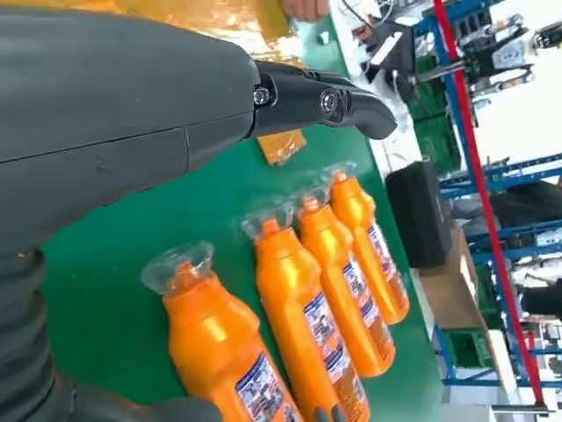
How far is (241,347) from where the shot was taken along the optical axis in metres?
0.32

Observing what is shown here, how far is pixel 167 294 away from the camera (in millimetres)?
317

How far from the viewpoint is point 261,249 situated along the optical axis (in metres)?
0.43

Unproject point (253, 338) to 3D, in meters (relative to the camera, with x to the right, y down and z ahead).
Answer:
(-0.024, 0.114, 0.337)

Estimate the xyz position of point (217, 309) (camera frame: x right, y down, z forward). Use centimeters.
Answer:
(-5.3, 8.3, 32.1)

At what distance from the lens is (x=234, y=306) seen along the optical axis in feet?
1.09

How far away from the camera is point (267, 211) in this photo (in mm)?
462

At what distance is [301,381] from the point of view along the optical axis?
0.42 m

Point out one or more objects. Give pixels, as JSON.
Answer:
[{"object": "red post", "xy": [486, 212]}]

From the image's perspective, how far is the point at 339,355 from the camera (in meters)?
0.45

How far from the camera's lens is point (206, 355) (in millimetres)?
306
